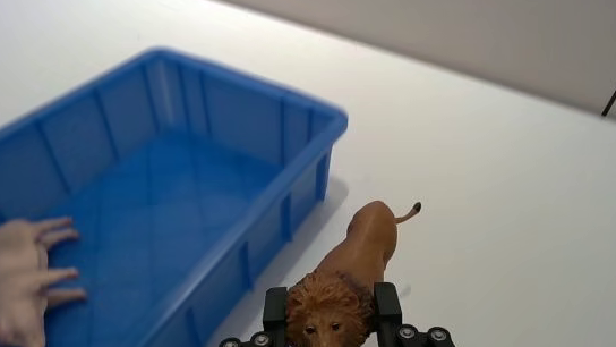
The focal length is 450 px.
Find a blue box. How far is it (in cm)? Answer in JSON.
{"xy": [264, 90], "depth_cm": 33.3}
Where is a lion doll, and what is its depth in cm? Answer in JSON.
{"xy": [358, 253], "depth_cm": 18.0}
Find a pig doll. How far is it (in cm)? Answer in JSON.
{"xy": [19, 277], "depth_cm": 24.3}
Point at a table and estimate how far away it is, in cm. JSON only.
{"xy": [548, 209], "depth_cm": 35.6}
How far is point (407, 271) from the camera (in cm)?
30.3
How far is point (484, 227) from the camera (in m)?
0.34
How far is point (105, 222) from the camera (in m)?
0.31
